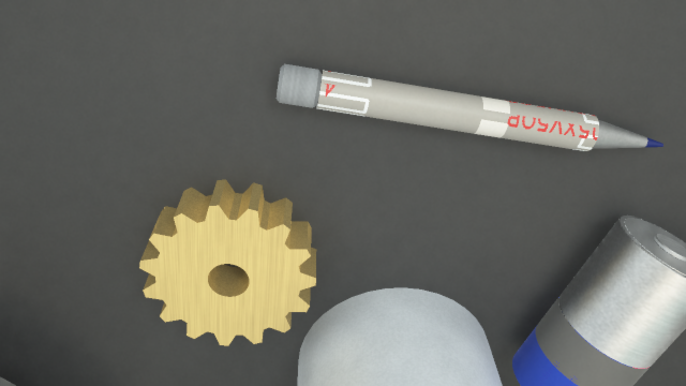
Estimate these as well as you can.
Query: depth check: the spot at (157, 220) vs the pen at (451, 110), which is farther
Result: spot at (157, 220)
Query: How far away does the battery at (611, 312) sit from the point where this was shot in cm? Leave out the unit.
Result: 18.0
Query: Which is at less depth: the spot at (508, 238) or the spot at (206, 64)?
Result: spot at (206, 64)
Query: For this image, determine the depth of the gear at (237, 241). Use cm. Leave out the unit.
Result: 17.9
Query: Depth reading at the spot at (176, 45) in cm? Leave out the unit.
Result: 16.6
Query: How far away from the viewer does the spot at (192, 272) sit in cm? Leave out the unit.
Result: 18.4
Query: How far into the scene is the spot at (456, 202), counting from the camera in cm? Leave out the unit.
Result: 19.3
